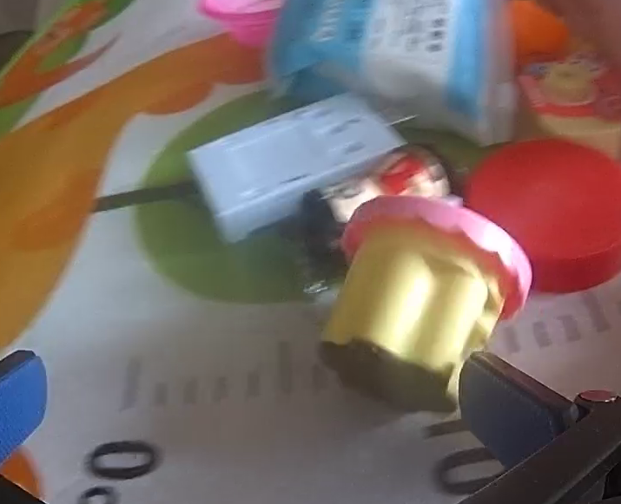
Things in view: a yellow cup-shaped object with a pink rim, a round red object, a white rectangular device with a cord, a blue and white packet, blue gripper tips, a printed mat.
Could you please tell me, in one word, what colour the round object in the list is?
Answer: Red
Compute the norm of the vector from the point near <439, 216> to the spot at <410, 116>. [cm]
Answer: Roughly 11.3 cm.
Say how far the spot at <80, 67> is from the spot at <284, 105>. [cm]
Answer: Roughly 24.9 cm.
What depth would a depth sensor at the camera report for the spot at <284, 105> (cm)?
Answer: Roughly 30.6 cm.
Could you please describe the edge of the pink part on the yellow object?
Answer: The pink part has a wavy, scalloped edge.
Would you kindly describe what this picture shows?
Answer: A gripper with blue tips is reaching over a colourful printed mat scattered with small items, including a yellow and pink cup-shaped object, a red round object, a pale rectangular device and a blue and white packet.
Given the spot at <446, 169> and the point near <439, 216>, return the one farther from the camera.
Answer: The spot at <446, 169>.
